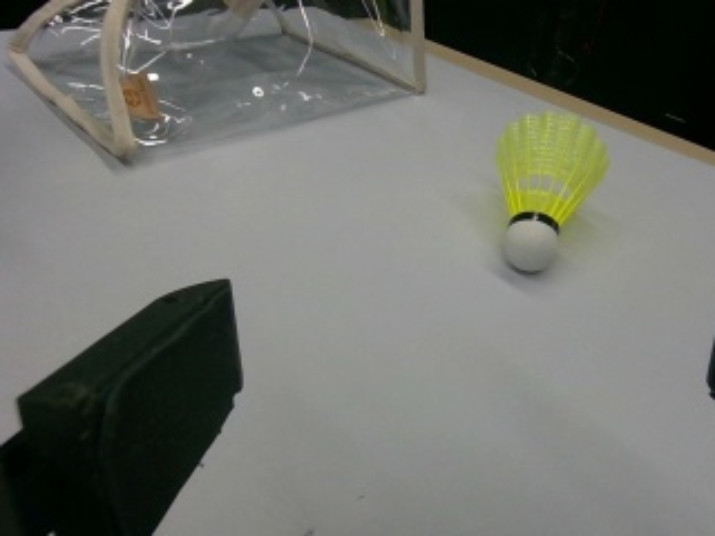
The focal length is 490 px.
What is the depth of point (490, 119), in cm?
40.2
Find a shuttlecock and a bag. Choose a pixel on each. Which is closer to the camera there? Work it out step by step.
Shuttlecock: at (546, 177), depth ≈ 25.2 cm
Bag: at (217, 68), depth ≈ 41.0 cm
Depths: 25.2 < 41.0
Closer to the camera: shuttlecock
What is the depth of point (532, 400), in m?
0.190
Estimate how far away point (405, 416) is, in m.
0.179
